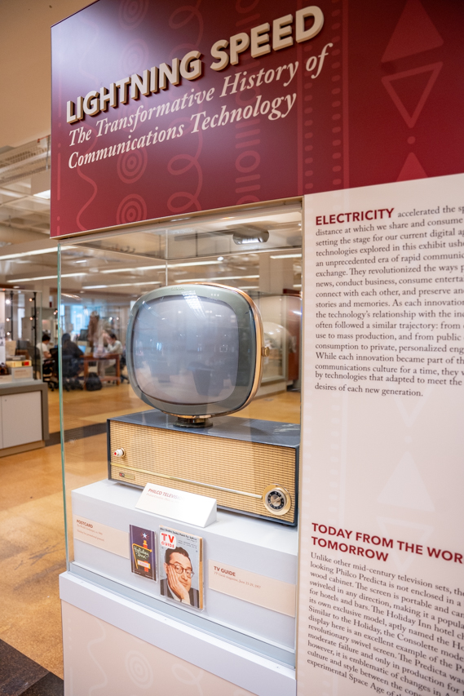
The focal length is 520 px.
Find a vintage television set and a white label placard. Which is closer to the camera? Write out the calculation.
Vintage television set: pixel (197, 396), depth ≈ 127.7 cm
White label placard: pixel (252, 587), depth ≈ 111.3 cm
Comparison: 111.3 < 127.7
Answer: white label placard
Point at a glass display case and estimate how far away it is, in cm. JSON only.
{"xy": [186, 454], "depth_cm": 126.7}
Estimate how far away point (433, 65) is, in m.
0.85
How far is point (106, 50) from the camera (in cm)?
125.1
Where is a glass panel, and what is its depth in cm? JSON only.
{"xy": [175, 370], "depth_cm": 130.0}
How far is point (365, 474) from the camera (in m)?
0.93
